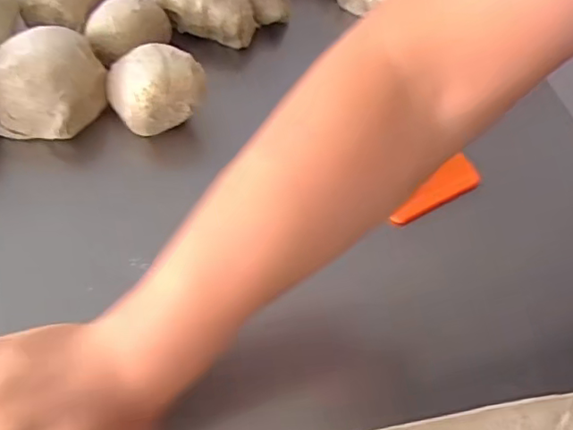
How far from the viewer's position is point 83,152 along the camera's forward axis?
54.4cm

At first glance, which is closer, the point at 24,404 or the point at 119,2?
the point at 24,404

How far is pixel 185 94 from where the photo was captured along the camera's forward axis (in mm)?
516

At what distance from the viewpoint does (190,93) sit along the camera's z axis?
1.696ft

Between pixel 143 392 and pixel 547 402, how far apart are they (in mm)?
298

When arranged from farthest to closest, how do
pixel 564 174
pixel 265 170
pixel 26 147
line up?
pixel 564 174 > pixel 26 147 > pixel 265 170

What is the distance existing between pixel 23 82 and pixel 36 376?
0.910 feet

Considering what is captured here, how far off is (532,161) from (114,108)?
0.411 m

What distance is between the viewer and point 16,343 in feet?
1.141

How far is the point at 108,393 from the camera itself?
0.328 m

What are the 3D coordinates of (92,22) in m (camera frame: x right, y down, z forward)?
(-0.195, -0.193, 0.568)

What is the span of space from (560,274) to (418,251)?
140 millimetres

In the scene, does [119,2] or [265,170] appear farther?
[119,2]

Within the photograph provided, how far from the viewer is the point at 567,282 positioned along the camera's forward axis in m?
0.604

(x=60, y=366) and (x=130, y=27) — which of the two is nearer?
(x=60, y=366)

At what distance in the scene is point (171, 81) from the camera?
20.11 inches

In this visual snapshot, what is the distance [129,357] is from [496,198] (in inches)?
16.52

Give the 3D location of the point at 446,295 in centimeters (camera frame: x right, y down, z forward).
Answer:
(16.8, 8.5, 62.4)

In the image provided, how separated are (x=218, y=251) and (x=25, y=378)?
13.7 centimetres

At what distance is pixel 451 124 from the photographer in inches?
11.98

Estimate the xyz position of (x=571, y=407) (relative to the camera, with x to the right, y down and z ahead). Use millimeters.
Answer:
(209, 141, 443)

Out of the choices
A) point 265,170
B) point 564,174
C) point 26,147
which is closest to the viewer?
point 265,170

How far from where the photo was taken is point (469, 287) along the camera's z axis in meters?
0.622
